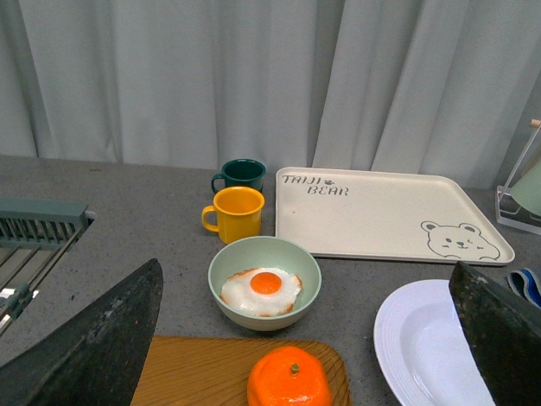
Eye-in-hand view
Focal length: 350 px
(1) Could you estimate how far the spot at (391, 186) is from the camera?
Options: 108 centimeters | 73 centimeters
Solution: 73 centimeters
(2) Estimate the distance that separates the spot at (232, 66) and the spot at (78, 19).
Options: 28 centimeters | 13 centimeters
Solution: 28 centimeters
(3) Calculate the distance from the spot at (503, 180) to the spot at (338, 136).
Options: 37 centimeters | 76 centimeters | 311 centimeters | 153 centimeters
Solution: 37 centimeters
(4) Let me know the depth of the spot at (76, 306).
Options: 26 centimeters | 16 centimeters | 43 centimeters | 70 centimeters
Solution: 43 centimeters
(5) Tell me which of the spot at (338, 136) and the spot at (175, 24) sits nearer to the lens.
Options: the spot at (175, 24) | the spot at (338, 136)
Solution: the spot at (175, 24)
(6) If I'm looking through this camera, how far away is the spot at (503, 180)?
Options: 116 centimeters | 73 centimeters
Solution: 73 centimeters
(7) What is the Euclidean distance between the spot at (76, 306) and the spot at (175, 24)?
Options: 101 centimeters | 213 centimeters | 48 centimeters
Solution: 48 centimeters
